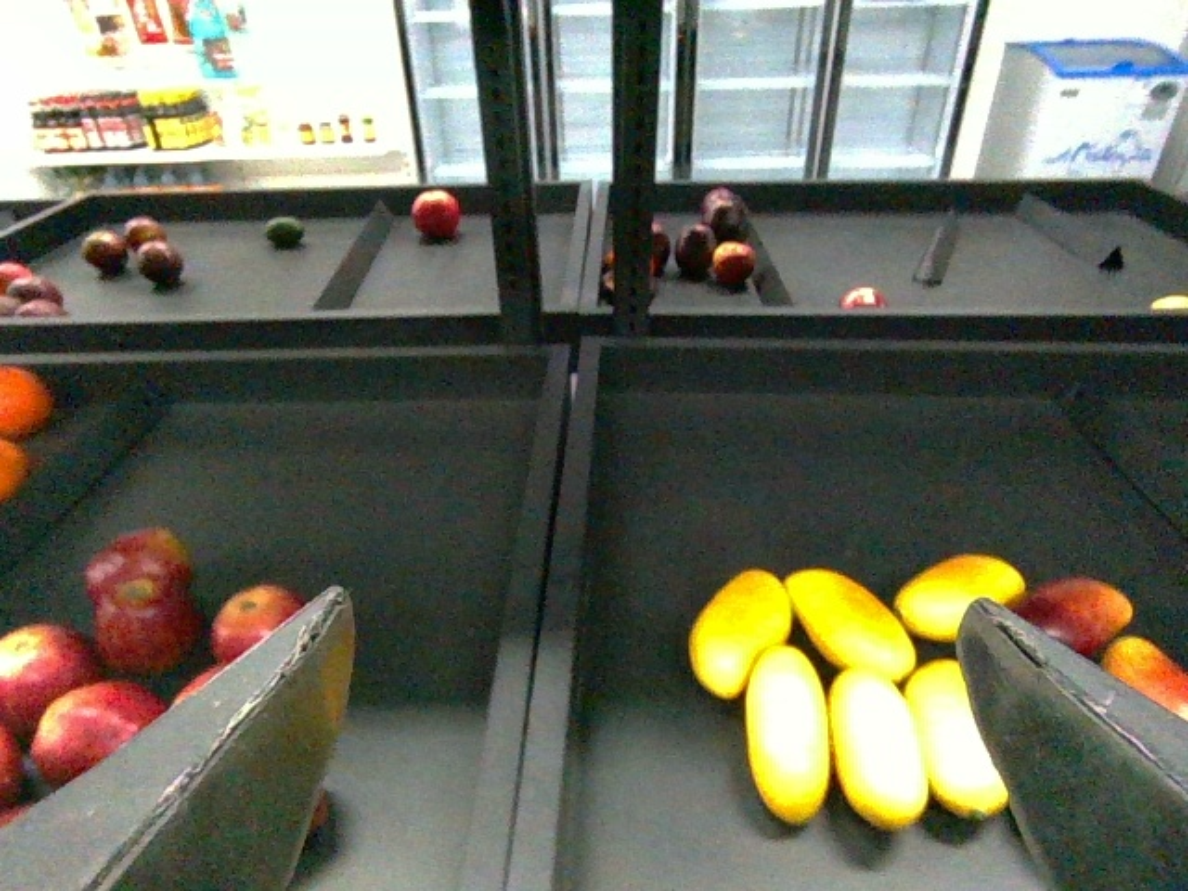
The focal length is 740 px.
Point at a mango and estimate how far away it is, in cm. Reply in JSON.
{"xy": [789, 734], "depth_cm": 48.1}
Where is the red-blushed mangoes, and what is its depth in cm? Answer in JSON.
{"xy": [1077, 615], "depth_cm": 56.4}
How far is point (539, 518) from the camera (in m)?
0.646
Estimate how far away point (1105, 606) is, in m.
0.567
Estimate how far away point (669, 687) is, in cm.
57.6
